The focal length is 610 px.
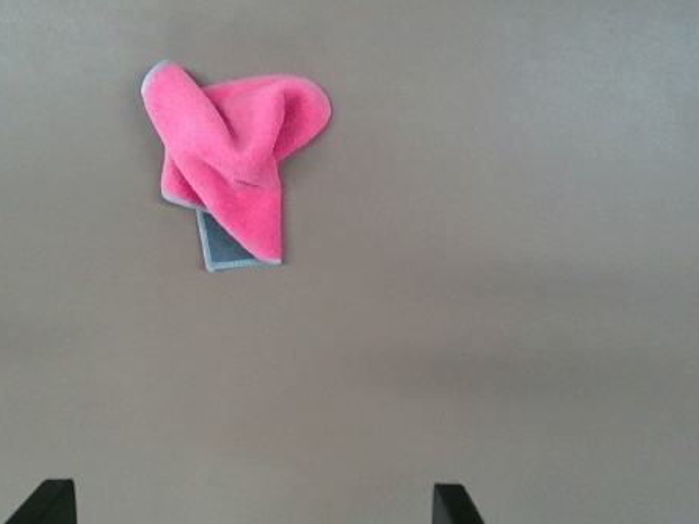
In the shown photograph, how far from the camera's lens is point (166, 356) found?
579 millimetres

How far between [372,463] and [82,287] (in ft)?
1.115

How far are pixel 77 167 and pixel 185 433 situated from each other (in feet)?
0.920

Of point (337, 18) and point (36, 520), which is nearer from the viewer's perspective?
point (36, 520)

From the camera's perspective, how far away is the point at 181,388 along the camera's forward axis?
0.588 meters

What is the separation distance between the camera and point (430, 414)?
62.1cm

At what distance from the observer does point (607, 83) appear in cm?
56.4

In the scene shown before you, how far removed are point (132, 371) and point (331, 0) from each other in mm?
389

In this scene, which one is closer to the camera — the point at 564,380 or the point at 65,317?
the point at 65,317

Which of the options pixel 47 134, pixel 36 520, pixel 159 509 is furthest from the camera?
pixel 159 509

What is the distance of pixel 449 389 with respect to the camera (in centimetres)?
61.6

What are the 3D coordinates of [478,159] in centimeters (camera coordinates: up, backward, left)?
(9.4, -56.8, -11.7)

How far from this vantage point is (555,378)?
2.053ft

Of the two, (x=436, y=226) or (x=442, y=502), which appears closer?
(x=442, y=502)

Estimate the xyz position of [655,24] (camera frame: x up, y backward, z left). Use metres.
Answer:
(0.209, -0.557, -0.268)

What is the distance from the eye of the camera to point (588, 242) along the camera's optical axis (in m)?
0.596

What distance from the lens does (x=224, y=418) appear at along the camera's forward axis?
60.0 cm

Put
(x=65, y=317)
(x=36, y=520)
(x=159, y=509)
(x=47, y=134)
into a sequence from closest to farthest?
(x=36, y=520) → (x=47, y=134) → (x=65, y=317) → (x=159, y=509)

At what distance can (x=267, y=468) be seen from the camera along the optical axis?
0.616m

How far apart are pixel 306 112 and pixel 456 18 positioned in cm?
15.5

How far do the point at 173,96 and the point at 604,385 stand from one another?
1.639 ft

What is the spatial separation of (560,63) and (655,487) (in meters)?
0.453

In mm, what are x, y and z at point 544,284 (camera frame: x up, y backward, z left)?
(-22, -602, -187)
